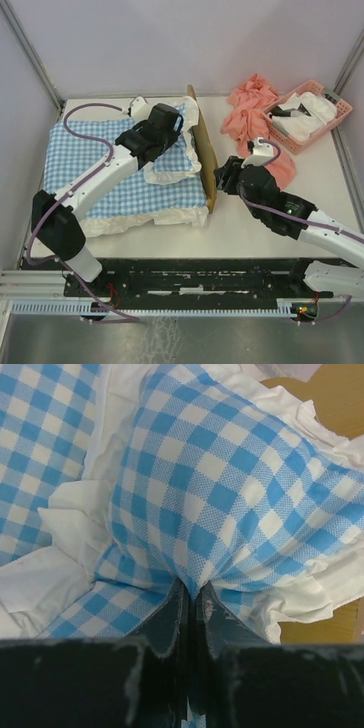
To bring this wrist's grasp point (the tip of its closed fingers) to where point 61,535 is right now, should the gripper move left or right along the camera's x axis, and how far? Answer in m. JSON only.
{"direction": "left", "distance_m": 0.078}

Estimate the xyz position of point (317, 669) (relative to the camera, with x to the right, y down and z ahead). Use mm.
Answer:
(15, 13, 31)

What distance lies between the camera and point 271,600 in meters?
0.147

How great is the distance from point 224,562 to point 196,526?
0.019m

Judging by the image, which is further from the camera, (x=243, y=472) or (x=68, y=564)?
(x=68, y=564)

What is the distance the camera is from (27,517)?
0.632 feet

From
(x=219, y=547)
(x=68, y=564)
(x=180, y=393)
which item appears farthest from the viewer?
(x=68, y=564)

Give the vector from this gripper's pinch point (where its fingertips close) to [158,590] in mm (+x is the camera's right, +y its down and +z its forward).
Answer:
(-18, 4, 4)

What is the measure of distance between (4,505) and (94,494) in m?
0.058

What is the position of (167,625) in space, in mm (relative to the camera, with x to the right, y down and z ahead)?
(-4, 23, 88)

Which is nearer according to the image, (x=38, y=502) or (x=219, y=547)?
(x=219, y=547)

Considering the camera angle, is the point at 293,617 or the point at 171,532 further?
the point at 293,617

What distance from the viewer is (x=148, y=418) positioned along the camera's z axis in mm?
141

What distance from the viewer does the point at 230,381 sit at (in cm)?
15.5

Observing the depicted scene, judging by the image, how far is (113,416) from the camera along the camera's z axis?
0.587 ft

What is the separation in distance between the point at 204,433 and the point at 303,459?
4.6 cm

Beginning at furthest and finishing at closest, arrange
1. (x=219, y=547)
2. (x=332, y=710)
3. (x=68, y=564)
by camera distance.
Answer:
(x=68, y=564) → (x=219, y=547) → (x=332, y=710)

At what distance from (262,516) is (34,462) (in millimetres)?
149

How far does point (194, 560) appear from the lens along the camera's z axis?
0.391ft

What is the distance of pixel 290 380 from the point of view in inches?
9.35

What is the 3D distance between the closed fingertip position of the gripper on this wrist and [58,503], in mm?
99

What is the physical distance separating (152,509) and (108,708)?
111mm

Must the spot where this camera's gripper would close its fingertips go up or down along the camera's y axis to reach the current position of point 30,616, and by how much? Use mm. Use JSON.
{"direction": "down", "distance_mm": 22}

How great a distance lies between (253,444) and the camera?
122 millimetres

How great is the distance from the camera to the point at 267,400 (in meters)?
0.157

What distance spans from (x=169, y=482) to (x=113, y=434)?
0.240 feet

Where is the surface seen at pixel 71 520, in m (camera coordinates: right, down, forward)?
(-0.066, -0.015, 0.180)
